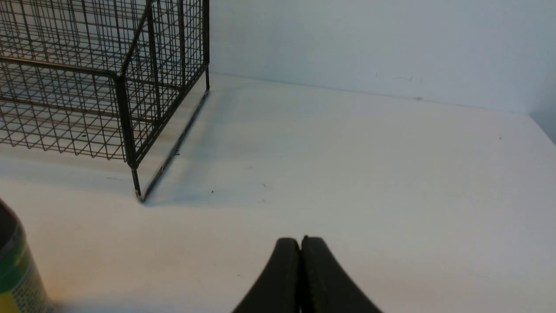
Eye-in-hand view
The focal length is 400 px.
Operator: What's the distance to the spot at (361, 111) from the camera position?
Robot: Looks like 19.6 inches.
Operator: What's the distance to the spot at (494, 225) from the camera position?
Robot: Looks like 13.6 inches.
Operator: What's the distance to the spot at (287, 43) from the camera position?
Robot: Looks like 20.6 inches.
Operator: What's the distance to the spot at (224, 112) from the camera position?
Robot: Looks like 18.8 inches.
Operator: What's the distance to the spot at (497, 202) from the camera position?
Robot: Looks like 14.6 inches.
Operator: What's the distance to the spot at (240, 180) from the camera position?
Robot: Looks like 14.8 inches.
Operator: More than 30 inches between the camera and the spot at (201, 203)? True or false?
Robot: false
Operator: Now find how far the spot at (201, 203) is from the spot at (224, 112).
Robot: It's about 6.4 inches.
